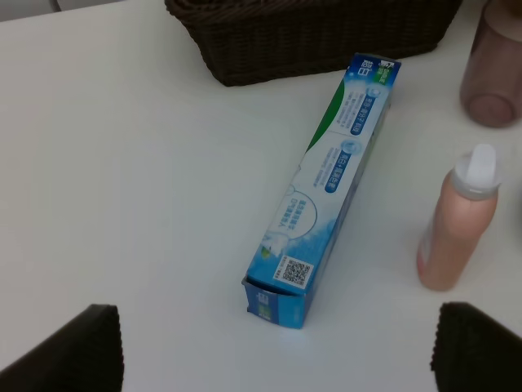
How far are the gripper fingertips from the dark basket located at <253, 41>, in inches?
approx 14.5 inches

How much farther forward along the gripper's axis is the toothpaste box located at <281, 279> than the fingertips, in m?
I'd say 0.164 meters.

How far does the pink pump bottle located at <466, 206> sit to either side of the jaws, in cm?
My estimate is 11.5 centimeters right.

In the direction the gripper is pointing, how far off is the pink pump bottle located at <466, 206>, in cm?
16.4 centimeters or so.

